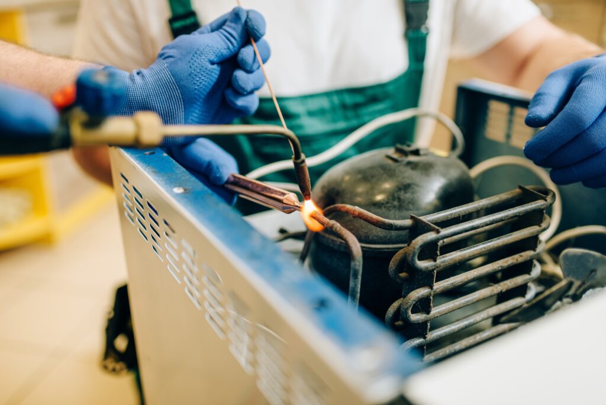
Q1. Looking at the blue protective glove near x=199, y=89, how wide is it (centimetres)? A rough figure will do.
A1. It's about 11 centimetres across.

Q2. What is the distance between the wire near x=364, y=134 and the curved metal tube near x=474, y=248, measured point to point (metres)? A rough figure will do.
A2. About 0.36 metres apart.

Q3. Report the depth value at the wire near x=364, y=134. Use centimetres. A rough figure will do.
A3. Estimated at 87 centimetres.

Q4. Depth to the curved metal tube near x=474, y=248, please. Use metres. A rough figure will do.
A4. 0.54 metres from the camera.

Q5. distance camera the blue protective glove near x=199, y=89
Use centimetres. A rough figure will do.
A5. Its depth is about 66 centimetres.

